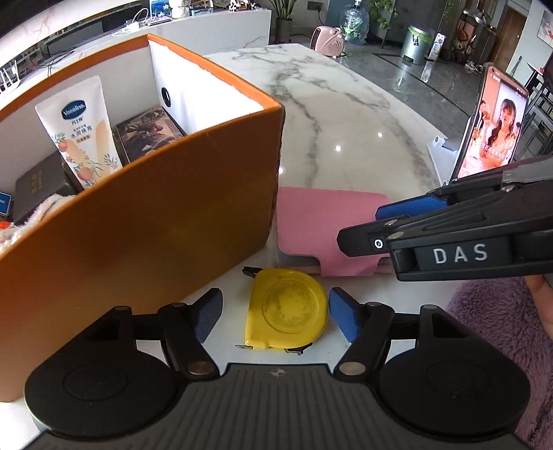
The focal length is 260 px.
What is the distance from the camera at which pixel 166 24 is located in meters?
1.05

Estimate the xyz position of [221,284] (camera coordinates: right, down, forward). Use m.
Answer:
(-0.039, 0.037, 0.175)

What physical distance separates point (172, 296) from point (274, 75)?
372mm

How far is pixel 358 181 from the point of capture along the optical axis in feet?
0.81

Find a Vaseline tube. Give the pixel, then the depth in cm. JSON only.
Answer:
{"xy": [81, 129], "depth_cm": 14.5}

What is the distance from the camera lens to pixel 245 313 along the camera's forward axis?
166 mm

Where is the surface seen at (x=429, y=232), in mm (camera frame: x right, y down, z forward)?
(61, 0, 90)

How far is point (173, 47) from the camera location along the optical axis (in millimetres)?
155

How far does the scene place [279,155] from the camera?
0.12 meters

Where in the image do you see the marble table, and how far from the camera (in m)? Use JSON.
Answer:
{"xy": [345, 114], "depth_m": 0.317}

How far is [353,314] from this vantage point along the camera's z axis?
0.10m

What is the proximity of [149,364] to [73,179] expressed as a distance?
219 millimetres

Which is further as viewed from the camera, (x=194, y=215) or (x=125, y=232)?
(x=194, y=215)

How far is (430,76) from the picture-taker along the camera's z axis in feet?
5.96

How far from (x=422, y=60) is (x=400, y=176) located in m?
2.74

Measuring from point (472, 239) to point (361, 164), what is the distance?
0.20 meters

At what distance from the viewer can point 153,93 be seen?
9.39 inches

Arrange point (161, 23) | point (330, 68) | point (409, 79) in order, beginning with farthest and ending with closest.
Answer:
point (409, 79) → point (161, 23) → point (330, 68)

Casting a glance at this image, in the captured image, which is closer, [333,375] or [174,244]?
[333,375]

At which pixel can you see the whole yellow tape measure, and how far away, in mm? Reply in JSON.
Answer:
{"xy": [287, 307], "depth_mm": 143}

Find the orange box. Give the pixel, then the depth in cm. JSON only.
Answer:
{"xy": [156, 222], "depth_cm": 9.8}
